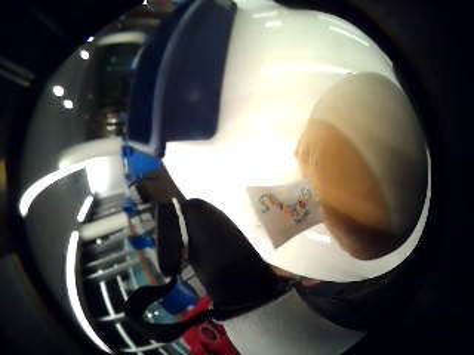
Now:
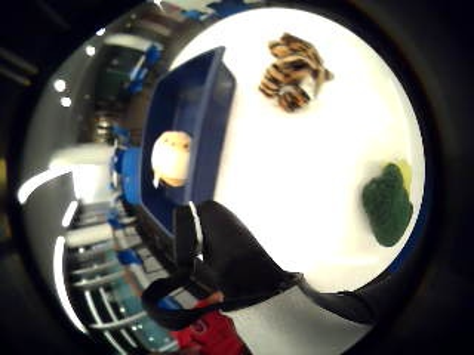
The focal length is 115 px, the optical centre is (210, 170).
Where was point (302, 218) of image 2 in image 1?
out of view
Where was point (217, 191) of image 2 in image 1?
[230, 90]
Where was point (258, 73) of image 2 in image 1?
out of view
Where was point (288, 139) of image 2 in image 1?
out of view
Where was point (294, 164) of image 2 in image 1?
out of view
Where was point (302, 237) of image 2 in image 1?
out of view
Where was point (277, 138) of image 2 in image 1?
out of view
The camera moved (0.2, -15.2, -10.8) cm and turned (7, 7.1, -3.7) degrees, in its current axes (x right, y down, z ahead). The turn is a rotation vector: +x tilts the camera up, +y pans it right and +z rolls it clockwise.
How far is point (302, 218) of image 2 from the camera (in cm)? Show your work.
Match in image 1: out of view, so can't triangulate
Depth ≈ 16.4 cm
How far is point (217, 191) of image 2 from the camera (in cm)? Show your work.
Match in image 1: (230, 90)
Lens distortion: too large to triangulate
Depth ≈ 27.4 cm
